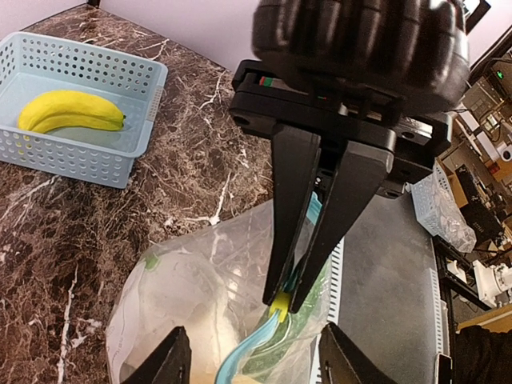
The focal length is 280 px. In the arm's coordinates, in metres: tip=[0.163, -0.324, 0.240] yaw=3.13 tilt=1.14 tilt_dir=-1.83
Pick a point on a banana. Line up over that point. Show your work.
Banana: pixel (75, 106)
Where the gripper would land: (157, 356)
Gap right in the picture ~ -0.177 m
Gap up in the picture ~ 0.265 m
Picture right, in the arm's axes = (cos(yaw), sin(yaw)) = (cos(3.13), sin(3.13)) = (-1.000, 0.012)
Picture up, in the arm's axes = (-sin(yaw), cos(yaw)) = (-0.012, -1.000)
Move = gap right * picture right + gap up * picture up = -0.177 * (-1.000, 0.012) + 0.265 * (-0.012, -1.000) = (0.174, -0.267) m
Target = tip + move = (0.163, -0.324) + (0.174, -0.267) = (0.337, -0.591) m
Length of the move = sqrt(0.174**2 + (-0.267)**2) = 0.319 m
Already lined up (within 0.02 m)? 0.319 >= 0.02, so no
